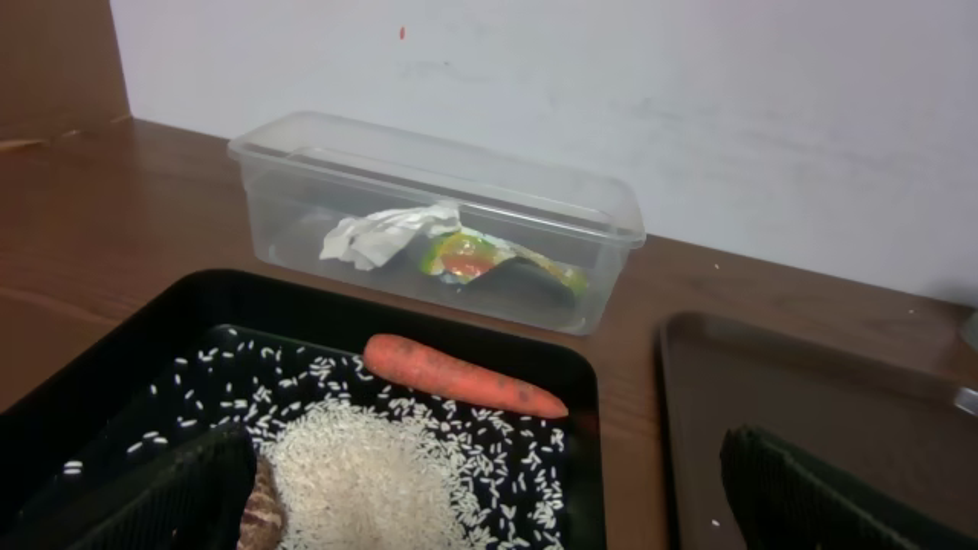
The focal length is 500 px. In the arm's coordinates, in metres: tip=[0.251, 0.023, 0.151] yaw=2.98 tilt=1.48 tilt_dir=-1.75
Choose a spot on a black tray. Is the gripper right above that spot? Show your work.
Black tray: pixel (72, 413)
Spot straight below the gripper: below the image
Gap right in the image ≈ -0.183 m
Gap up in the image ≈ 0.106 m
Image right, in the arm's axes = (cos(yaw), sin(yaw)) = (cos(2.98), sin(2.98)) = (-0.987, 0.161)
Image up, in the arm's axes = (-sin(yaw), cos(yaw)) = (-0.161, -0.987)
Move = gap right × image right + gap up × image up = -0.183 × (-0.987, 0.161) + 0.106 × (-0.161, -0.987) = (0.164, -0.134) m
Goal = tip + move = (0.251, 0.023) + (0.164, -0.134) = (0.415, -0.111) m
Length of the move = √(0.164² + (-0.134)²) = 0.212 m
Lined up (within 0.02 m)? 0.212 ≥ 0.02, so no
